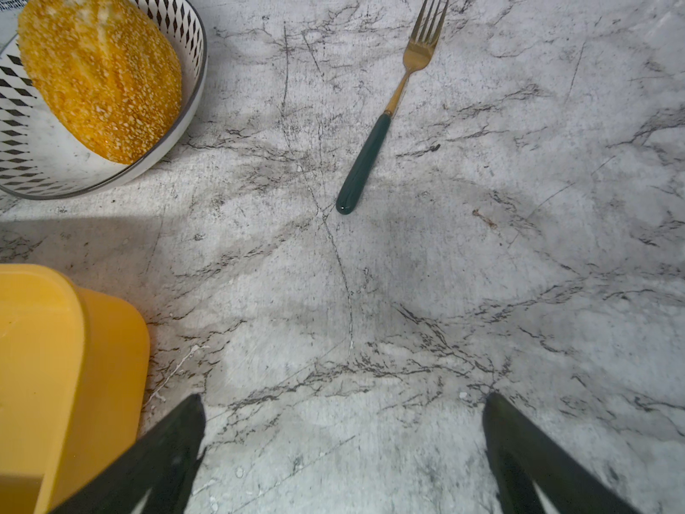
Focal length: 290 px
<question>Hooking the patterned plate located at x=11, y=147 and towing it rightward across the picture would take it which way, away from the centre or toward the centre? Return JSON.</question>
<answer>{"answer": "toward the centre"}</answer>
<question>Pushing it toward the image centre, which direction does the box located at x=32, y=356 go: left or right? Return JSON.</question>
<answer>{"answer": "right"}</answer>
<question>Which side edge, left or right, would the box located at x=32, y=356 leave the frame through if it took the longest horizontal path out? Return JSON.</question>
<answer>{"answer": "right"}</answer>
